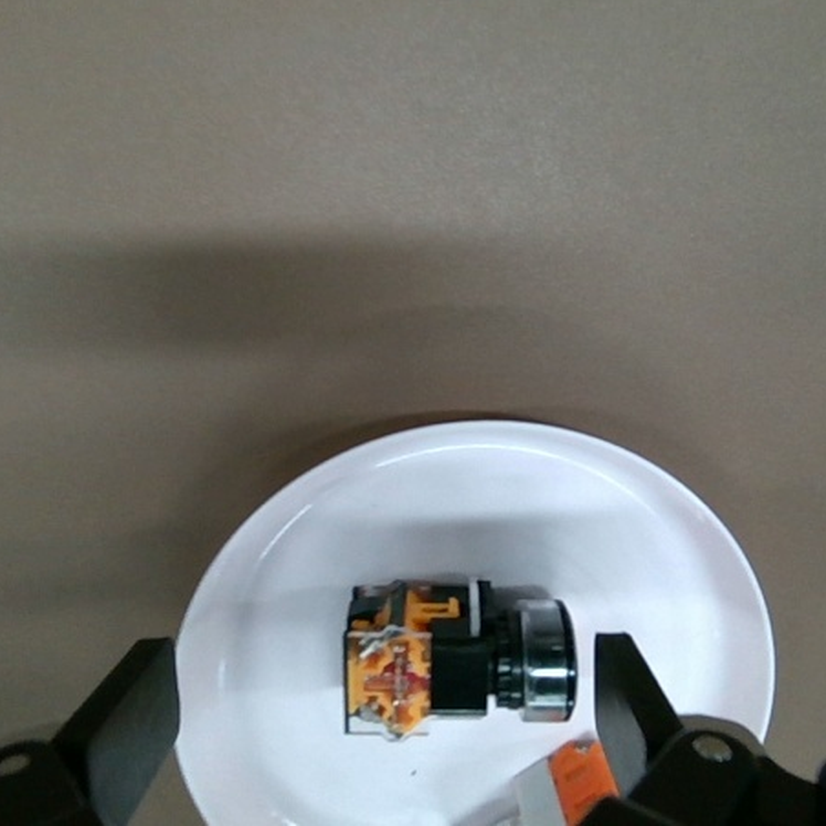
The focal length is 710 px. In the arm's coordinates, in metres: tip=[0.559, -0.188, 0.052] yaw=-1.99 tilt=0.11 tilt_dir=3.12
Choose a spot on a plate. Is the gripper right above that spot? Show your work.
Plate: pixel (556, 510)
Going straight down, the gripper lands at: (386, 547)
Error right in the image ≈ 0.051 m
Error up in the image ≈ 0.011 m
Image right, in the arm's axes = (cos(yaw), sin(yaw)) = (cos(-1.99), sin(-1.99)) = (-0.407, -0.913)
Image up, in the arm's axes = (-sin(yaw), cos(yaw)) = (0.913, -0.407)
Move = error right · image right + error up · image up = 0.051 · (-0.407, -0.913) + 0.011 · (0.913, -0.407) = (-0.011, -0.051) m
New position = tip + move = (0.559, -0.188) + (-0.011, -0.051) = (0.548, -0.239) m
Distance to move = √((-0.011)² + (-0.051)²) = 0.052 m
Lined up (within 0.02 m)? 0.052 ≥ 0.02, so no
